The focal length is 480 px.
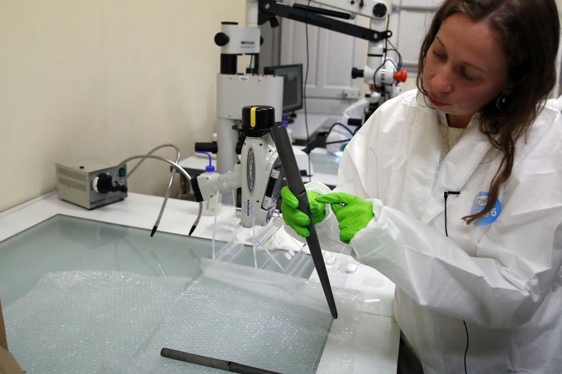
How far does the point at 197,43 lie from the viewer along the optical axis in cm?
248

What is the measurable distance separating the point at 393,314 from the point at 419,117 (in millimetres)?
427

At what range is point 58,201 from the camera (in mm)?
1570

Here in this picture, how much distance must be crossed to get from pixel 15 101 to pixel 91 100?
1.13 ft

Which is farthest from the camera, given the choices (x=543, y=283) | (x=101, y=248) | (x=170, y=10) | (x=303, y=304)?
(x=170, y=10)

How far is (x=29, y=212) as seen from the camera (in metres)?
1.47

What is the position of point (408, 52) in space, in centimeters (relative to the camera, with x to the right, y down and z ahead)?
(130, -137, 486)

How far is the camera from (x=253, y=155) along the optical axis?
43.6 inches

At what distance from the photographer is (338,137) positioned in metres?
2.70

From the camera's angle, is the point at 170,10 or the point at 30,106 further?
the point at 170,10

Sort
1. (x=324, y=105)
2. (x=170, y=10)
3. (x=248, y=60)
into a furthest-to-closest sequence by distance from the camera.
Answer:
(x=324, y=105) > (x=248, y=60) > (x=170, y=10)

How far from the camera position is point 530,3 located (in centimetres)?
81

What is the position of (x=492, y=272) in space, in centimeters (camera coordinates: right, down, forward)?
(36, 15, 82)

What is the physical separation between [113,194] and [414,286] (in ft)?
3.63

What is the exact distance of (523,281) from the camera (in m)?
0.80

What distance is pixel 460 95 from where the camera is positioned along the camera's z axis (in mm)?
872

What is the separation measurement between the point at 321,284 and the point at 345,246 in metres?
0.10

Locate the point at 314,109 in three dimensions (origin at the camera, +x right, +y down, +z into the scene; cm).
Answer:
(31, -72, 450)

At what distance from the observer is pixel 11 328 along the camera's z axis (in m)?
0.91

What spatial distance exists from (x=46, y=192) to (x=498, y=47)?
4.64 ft

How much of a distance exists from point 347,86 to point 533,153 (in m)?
3.62

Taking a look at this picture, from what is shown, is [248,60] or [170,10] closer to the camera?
[170,10]

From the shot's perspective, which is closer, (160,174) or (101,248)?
(101,248)
